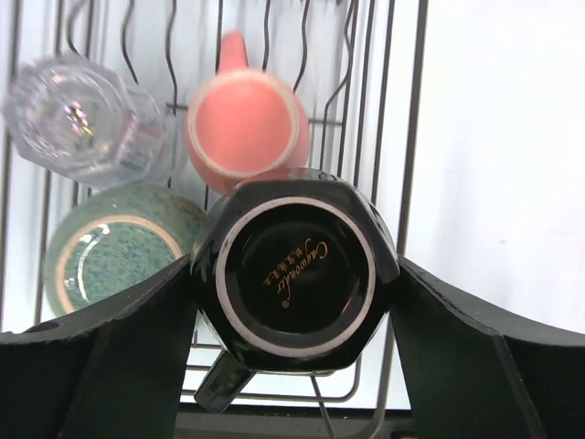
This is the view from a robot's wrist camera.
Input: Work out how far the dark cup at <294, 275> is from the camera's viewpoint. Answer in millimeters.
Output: 113 millimeters
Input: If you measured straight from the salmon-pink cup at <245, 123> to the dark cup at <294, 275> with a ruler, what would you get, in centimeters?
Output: 10.5 centimeters
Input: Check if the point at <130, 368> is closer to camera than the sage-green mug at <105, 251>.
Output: Yes
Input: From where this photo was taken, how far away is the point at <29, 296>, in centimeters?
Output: 30.3 centimeters
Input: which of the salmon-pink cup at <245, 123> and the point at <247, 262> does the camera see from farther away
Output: The salmon-pink cup at <245, 123>
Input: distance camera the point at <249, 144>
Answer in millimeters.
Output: 190 millimeters
